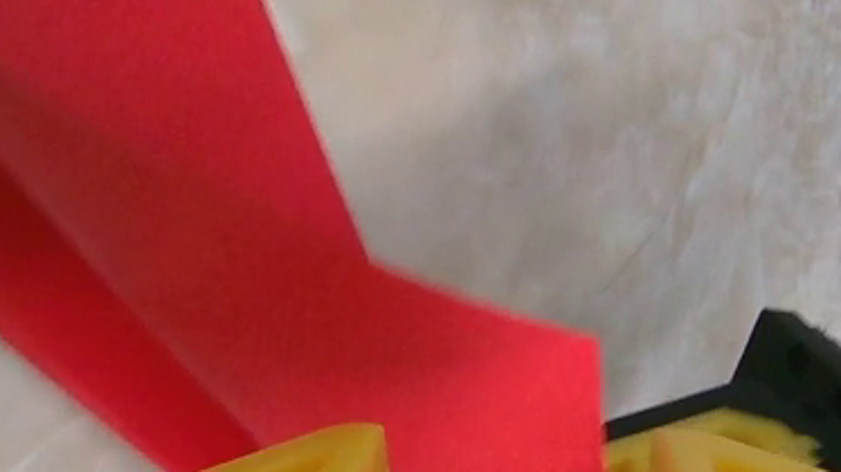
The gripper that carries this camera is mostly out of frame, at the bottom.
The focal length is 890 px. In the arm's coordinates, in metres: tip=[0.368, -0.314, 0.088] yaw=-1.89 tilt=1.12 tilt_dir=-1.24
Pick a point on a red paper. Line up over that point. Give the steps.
Red paper: pixel (102, 279)
Where the gripper would land: (121, 405)
Error right in the picture ~ -0.005 m
Error up in the picture ~ 0.018 m
Picture right, in the arm's axes = (cos(yaw), sin(yaw)) = (cos(-1.89), sin(-1.89)) = (-0.314, -0.949)
Picture up, in the arm's axes = (-sin(yaw), cos(yaw)) = (0.949, -0.314)
Move = error right * picture right + error up * picture up = -0.005 * (-0.314, -0.949) + 0.018 * (0.949, -0.314) = (0.019, -0.001) m
Target = tip + move = (0.368, -0.314) + (0.019, -0.001) = (0.387, -0.315) m
Length of the move = sqrt(0.019**2 + (-0.001)**2) = 0.019 m
Lined up before the move (within 0.02 m)? 0.019 < 0.02, so yes
